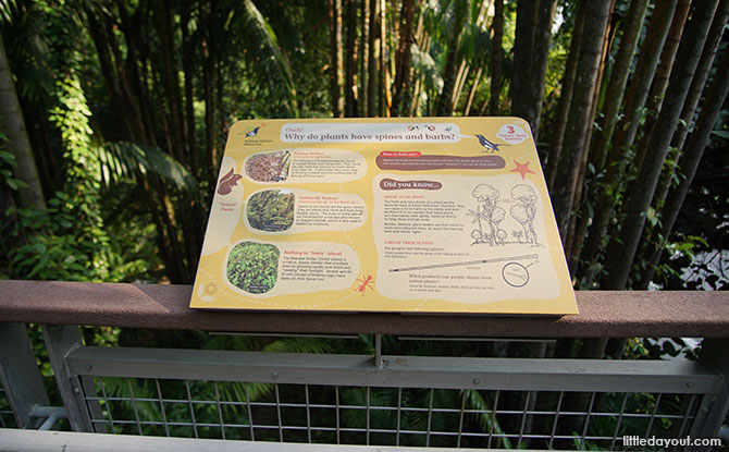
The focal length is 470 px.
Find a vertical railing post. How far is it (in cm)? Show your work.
Location: (64, 377)
Opposite edges: (54, 325), (82, 430)
Span in the image = √((82 − 54)² + (430 − 325)²) = 109 px
True span ≈ 20.9 cm
Distance from the camera = focal length × true span ÷ span in the image = 470 × 20.9 ÷ 109 = 90.1 cm
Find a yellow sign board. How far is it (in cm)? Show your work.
Location: (383, 219)
Opposite edges: (210, 216), (553, 222)
Span in the image = √((553 − 210)² + (222 − 216)²) = 343 px
True span ≈ 61.7 cm
Distance from the camera = focal length × true span ÷ span in the image = 470 × 61.7 ÷ 343 = 84.5 cm
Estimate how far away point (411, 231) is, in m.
0.832
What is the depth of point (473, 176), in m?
0.880
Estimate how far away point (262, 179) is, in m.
0.900
